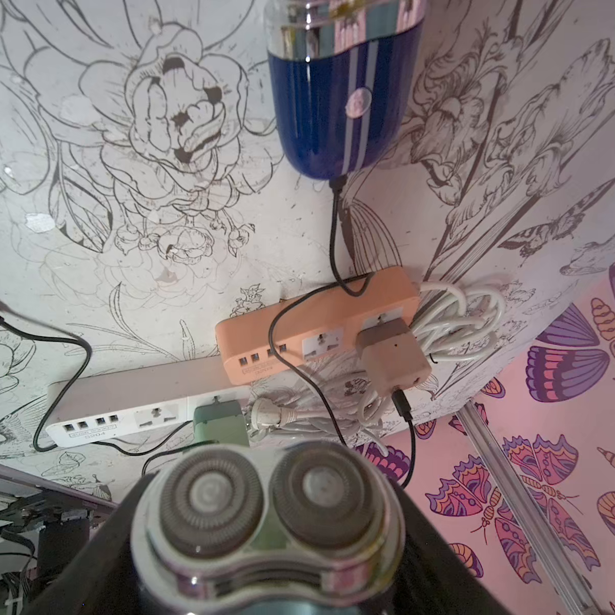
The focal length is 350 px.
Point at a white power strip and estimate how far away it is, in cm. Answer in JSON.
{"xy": [117, 404], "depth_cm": 26.4}
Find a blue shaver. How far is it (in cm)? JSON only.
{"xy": [342, 45], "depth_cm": 11.3}
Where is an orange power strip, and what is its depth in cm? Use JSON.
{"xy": [322, 325], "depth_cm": 25.7}
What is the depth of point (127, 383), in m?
0.273
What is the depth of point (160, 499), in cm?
6.6
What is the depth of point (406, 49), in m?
0.122
